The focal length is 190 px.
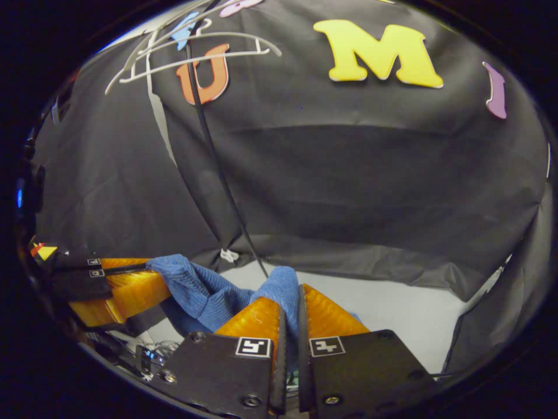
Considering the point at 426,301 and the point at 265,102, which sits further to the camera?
the point at 426,301

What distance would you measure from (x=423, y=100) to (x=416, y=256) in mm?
803

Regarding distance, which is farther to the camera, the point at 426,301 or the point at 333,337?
the point at 426,301

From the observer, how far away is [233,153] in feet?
2.295

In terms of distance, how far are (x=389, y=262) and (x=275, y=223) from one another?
0.641 metres

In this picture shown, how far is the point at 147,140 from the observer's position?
679 mm

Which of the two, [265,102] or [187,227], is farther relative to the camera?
[187,227]

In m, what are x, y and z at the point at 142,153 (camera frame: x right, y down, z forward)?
(-0.659, -0.303, 0.681)

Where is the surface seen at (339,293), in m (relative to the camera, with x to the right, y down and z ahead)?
(0.300, 0.484, 0.827)

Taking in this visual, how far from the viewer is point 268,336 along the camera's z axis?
0.071 metres

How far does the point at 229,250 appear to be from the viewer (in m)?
1.142

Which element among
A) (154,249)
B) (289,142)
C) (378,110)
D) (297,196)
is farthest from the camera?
(154,249)

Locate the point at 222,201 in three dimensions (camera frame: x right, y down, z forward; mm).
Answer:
(-280, -45, 903)

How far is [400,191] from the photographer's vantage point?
1.805 ft

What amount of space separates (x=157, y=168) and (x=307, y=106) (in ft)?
2.483

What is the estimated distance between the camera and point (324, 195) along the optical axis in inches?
27.43

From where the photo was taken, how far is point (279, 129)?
568 millimetres

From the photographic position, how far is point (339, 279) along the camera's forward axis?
35.42 inches

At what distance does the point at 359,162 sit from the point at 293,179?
0.835 feet

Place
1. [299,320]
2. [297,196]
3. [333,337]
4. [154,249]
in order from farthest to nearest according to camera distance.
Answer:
[154,249] > [297,196] > [299,320] > [333,337]

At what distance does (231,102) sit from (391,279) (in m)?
1.155

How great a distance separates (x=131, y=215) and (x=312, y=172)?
3.131ft

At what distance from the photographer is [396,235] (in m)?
0.694
